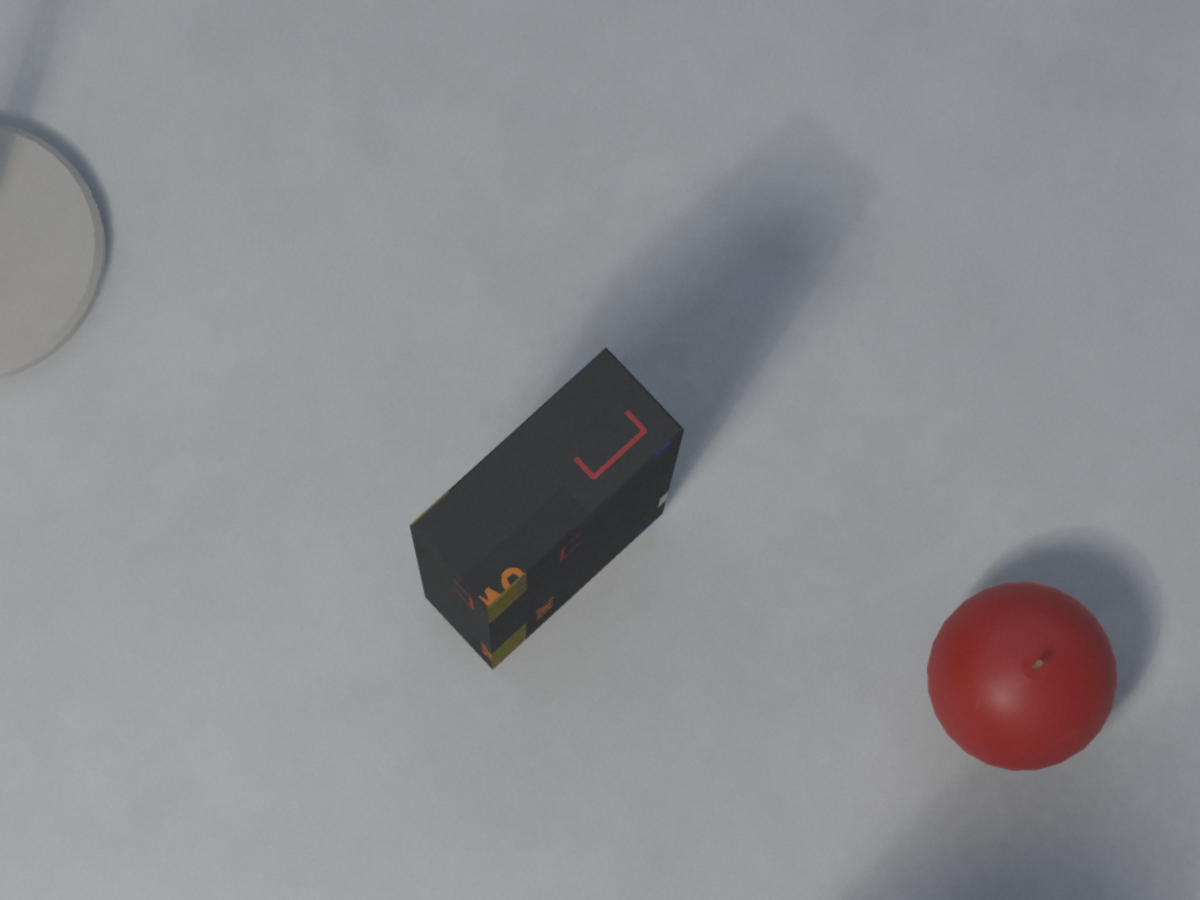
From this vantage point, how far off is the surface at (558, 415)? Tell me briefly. About 113.0 cm from the camera.
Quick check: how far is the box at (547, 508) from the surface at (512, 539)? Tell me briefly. Estimated: 1.6 cm.
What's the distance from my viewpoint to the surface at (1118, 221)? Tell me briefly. 133.5 cm or so.
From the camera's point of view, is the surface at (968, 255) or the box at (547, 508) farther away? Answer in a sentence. That would be the surface at (968, 255).
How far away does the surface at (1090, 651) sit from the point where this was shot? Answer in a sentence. The depth is 124.1 cm.
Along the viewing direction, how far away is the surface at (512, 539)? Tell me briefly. About 112.2 cm.
